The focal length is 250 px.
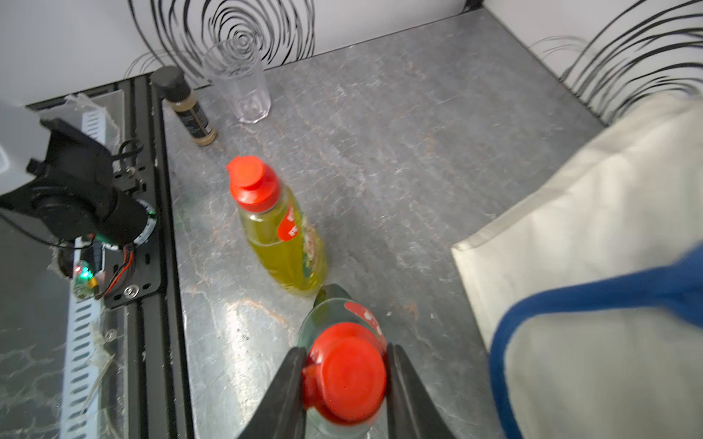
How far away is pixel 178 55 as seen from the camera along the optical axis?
0.474 meters

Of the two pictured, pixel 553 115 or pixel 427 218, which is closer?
pixel 427 218

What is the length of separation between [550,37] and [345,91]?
42.4cm

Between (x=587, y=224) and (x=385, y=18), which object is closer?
(x=587, y=224)

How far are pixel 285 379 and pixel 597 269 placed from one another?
0.196m

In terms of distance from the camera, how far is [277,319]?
1.003ft

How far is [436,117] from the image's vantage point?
0.429m

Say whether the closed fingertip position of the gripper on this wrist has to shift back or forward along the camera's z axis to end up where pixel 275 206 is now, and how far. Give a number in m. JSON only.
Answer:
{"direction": "forward", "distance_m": 0.071}

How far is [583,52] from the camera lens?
17.62 inches

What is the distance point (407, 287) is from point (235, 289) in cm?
22.3

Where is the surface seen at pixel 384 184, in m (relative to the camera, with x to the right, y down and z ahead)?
(0.062, -0.049, 0.378)

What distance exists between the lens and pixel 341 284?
32.1 cm

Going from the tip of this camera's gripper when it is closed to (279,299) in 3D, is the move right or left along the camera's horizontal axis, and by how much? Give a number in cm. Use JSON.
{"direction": "left", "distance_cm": 8.4}

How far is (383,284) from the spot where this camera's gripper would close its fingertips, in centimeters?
23.2

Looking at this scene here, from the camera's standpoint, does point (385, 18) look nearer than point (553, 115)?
No

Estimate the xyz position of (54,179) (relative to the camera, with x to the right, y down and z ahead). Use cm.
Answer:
(-26.0, -3.3, 22.0)

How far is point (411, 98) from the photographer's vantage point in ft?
1.467

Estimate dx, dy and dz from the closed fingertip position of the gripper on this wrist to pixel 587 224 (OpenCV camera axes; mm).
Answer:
(162, -47, 68)

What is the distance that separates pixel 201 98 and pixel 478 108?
503 millimetres

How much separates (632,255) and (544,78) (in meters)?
0.470

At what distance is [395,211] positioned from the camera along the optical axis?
0.360m

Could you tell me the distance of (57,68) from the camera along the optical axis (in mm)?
427

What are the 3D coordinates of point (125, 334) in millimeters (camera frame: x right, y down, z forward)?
(-267, 132, 298)

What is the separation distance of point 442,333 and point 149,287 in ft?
1.231

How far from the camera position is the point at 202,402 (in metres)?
0.274

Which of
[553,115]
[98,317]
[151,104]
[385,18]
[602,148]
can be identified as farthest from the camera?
[385,18]

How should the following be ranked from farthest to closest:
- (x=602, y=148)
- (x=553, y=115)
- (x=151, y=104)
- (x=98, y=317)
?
1. (x=151, y=104)
2. (x=553, y=115)
3. (x=98, y=317)
4. (x=602, y=148)
